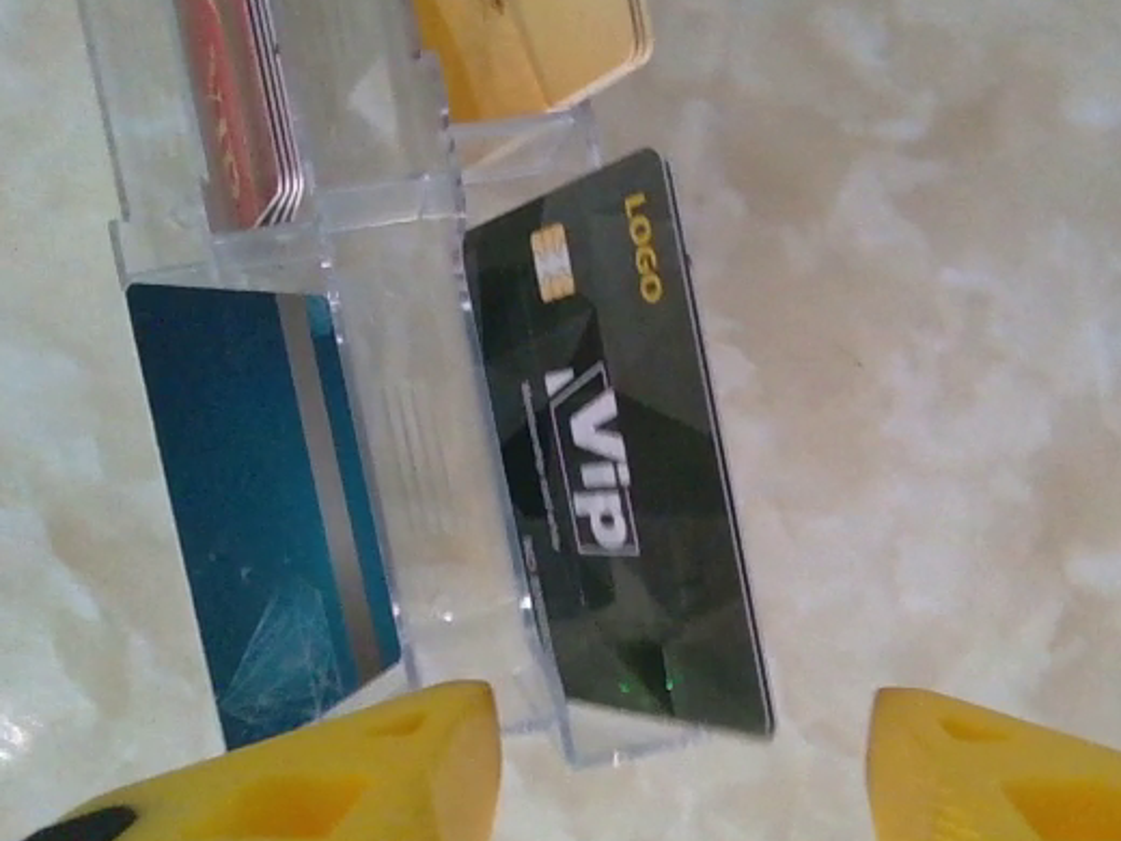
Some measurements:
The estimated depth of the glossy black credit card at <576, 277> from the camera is 13.2 centimetres.
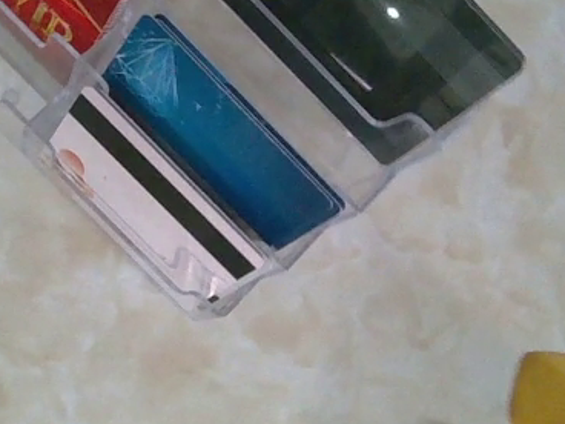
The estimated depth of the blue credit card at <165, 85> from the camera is 19.9 centimetres.
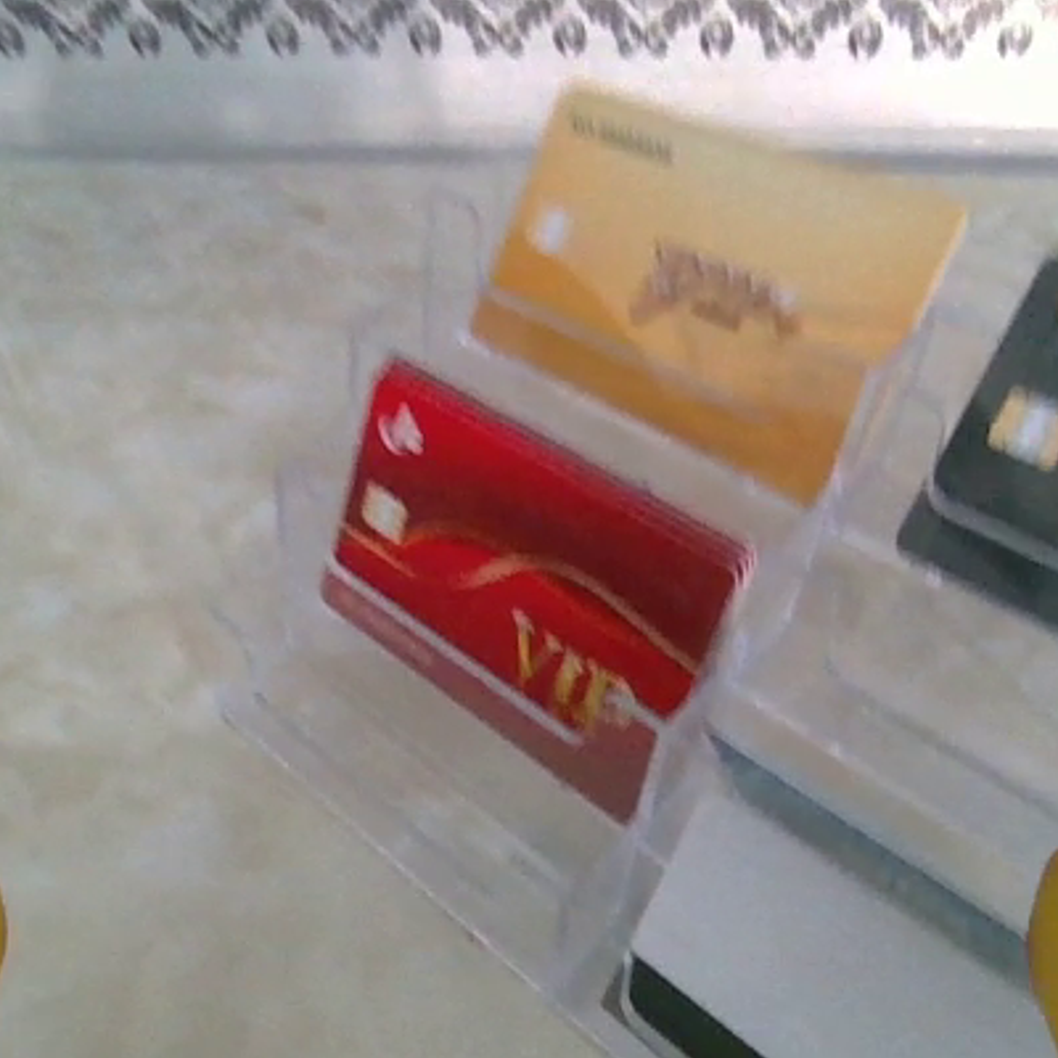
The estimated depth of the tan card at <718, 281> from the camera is 19.2 centimetres.
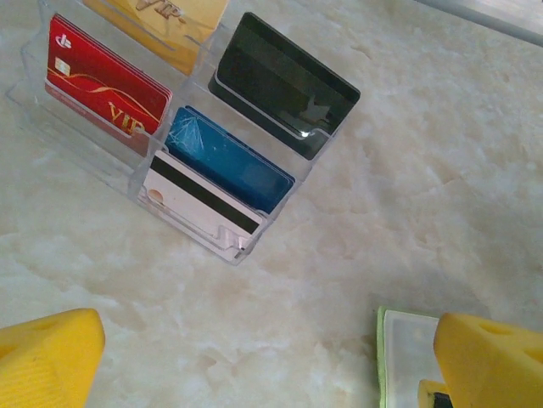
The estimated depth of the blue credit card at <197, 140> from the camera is 22.0 centimetres.
